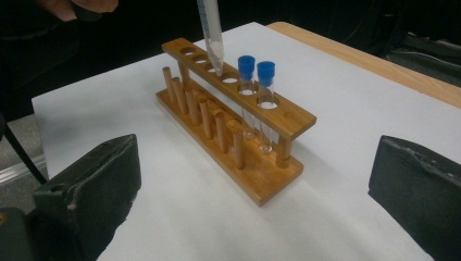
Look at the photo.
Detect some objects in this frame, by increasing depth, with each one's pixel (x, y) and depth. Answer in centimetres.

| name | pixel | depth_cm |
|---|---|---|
| clear plastic centrifuge tube | [265, 69] | 20.8 |
| clear plastic centrifuge tube | [246, 63] | 21.7 |
| wooden test tube rack | [209, 121] | 27.8 |

